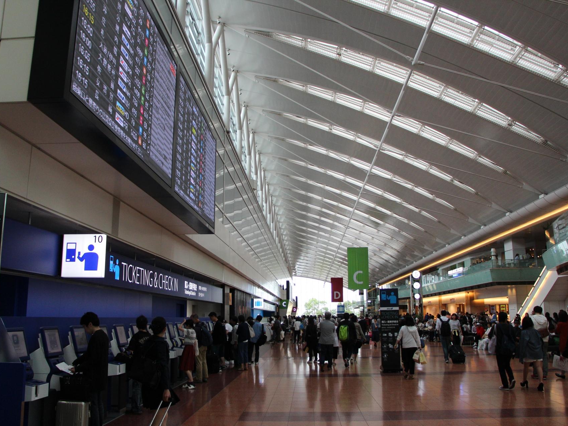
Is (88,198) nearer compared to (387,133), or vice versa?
(88,198)

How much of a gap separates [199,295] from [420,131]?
1292 cm

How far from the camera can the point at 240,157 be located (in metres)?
21.1

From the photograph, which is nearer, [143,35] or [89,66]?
[89,66]

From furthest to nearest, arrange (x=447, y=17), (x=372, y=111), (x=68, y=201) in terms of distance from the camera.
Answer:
(x=372, y=111) > (x=447, y=17) > (x=68, y=201)

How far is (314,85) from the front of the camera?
17970 millimetres

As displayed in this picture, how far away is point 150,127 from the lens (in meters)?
6.33

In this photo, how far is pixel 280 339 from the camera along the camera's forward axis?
1083 inches

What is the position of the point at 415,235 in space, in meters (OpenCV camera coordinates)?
(11.01, 1.90, 39.23)

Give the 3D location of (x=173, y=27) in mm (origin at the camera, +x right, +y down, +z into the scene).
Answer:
(-2327, -3900, 9880)

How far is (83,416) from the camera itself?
511cm

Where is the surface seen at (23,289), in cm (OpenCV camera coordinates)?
(-370, 108, 666)

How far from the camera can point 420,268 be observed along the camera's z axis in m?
52.7

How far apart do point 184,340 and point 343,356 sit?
20.6 feet

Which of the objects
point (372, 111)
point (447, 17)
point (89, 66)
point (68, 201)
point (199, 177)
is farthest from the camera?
point (372, 111)

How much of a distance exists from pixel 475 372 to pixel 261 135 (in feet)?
62.1

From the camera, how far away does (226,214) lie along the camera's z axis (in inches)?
678

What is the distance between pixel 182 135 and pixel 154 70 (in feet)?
5.32

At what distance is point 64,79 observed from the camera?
4.05 metres

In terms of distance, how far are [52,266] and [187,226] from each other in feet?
12.5

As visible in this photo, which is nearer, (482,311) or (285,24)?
(285,24)

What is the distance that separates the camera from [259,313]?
33.9 metres

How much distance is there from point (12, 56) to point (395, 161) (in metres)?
22.8
